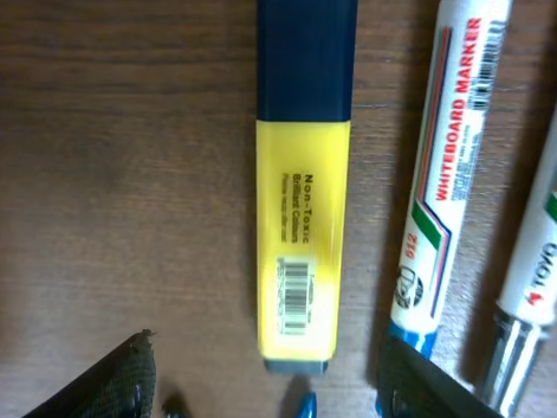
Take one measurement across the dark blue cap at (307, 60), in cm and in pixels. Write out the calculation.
Physical size: about 2.3 cm
Edge pixels: (258, 60), (353, 60)
Size in pixels = 353 - 258 = 95 px
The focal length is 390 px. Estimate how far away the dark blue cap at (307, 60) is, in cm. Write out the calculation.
Distance = focal length * physical size / size in pixels = 390 * 2.3 / 95 = 9.4 cm
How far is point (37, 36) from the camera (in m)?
0.113
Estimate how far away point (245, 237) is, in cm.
12.9
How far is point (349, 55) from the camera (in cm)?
9.4
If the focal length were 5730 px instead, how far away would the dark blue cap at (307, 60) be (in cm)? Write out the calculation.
Distance = focal length * physical size / size in pixels = 5730 * 2.3 / 95 = 138.7 cm
